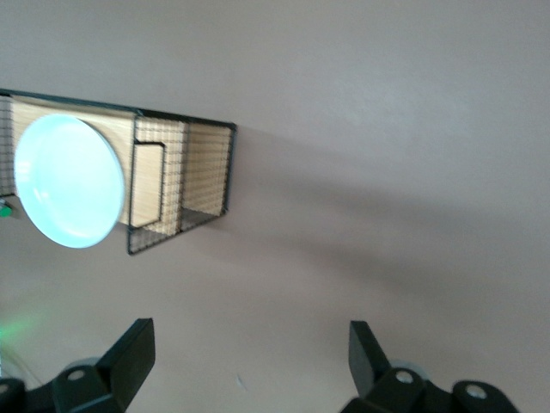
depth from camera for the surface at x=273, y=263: 586 mm, roughly.
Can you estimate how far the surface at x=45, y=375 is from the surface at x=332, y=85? I'd say 954 mm.
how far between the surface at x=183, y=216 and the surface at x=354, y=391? ~429 mm
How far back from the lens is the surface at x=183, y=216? The depth is 497 mm.
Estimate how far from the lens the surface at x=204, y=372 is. Its depth is about 677 mm.
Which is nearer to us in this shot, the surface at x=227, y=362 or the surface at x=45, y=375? The surface at x=227, y=362, by the look of it.
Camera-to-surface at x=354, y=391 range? I'd say 587 mm.
